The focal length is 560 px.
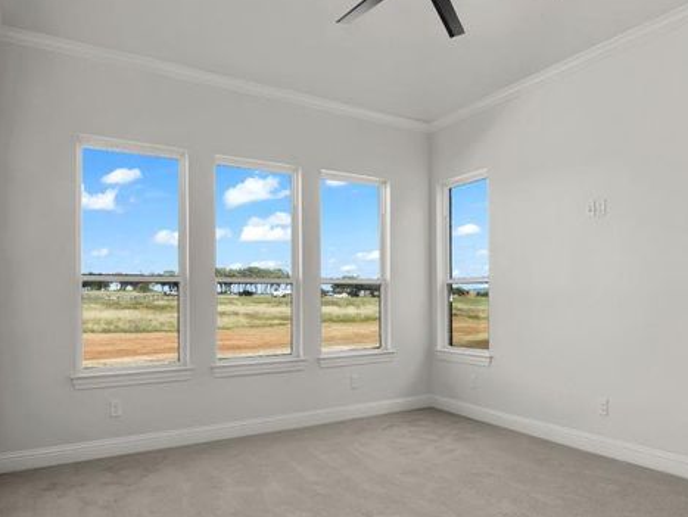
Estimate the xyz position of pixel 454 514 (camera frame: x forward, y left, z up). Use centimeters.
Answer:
(295, -61, -141)

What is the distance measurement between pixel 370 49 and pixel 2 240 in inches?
119

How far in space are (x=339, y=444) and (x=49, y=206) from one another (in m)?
2.75

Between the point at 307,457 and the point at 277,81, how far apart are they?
3110 mm

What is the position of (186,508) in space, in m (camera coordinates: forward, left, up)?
(3.21, 0.88, -1.43)

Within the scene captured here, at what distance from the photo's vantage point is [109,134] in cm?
445

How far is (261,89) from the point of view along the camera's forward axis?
5024 mm

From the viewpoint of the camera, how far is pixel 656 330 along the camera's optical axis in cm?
361

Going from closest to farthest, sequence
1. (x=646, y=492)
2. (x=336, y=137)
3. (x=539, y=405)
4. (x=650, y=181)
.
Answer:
(x=646, y=492)
(x=650, y=181)
(x=539, y=405)
(x=336, y=137)

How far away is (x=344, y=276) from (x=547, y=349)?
6.72ft

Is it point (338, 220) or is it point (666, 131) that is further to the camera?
point (338, 220)

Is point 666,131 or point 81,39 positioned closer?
point 666,131

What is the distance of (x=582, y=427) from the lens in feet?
13.4

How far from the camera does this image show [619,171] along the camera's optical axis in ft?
12.9

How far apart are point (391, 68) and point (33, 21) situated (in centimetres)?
259

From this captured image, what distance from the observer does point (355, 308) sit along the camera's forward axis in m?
5.54

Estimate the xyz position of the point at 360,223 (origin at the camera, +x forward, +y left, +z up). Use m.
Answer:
(5.63, -0.18, 0.34)

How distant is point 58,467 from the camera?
4050 mm

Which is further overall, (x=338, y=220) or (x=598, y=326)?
(x=338, y=220)

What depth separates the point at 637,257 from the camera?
3766mm

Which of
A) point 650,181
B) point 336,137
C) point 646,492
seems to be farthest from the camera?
point 336,137

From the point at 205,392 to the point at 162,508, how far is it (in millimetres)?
1470

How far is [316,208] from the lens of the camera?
208 inches
